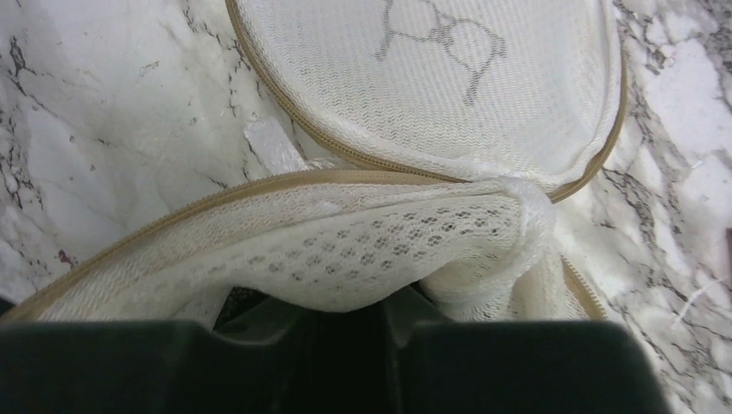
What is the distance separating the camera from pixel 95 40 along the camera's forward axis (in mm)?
158

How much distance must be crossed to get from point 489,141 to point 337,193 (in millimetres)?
104

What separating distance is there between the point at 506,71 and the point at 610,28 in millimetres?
59

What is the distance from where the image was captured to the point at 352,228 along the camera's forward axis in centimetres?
8.1

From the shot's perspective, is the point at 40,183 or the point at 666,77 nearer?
the point at 40,183

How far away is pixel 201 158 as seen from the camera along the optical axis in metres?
0.160

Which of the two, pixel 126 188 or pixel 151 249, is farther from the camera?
pixel 126 188

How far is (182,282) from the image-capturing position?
0.077 metres

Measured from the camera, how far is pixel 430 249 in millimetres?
83

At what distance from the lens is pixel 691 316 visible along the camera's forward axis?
179mm

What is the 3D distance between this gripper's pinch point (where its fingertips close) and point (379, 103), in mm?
67

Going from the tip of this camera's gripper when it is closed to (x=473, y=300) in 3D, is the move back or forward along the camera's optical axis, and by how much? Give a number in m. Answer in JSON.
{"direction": "back", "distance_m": 0.055}

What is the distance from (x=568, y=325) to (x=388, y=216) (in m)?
0.050

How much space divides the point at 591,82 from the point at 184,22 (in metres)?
0.188

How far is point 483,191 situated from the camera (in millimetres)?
87

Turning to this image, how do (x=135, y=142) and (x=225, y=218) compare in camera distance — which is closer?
(x=225, y=218)

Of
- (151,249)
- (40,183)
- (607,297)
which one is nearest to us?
(151,249)

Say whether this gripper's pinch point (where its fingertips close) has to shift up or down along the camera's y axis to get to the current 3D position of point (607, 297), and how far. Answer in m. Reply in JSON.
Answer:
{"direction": "down", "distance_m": 0.023}

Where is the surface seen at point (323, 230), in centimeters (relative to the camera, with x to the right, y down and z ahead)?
(-1.0, 0.5, 8.0)

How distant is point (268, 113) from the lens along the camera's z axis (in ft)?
0.536

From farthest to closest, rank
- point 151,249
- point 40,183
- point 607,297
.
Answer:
point 607,297, point 40,183, point 151,249

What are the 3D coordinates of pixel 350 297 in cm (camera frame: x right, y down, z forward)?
(-0.4, 1.9, 8.2)

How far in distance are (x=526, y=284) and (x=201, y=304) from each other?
8.2cm

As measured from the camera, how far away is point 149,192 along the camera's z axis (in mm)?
158

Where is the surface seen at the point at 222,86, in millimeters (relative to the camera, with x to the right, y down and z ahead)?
(-64, -54, 162)

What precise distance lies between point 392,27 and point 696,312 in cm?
19.9

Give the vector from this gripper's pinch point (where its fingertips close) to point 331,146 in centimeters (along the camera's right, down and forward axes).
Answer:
(-0.9, -4.5, 0.7)
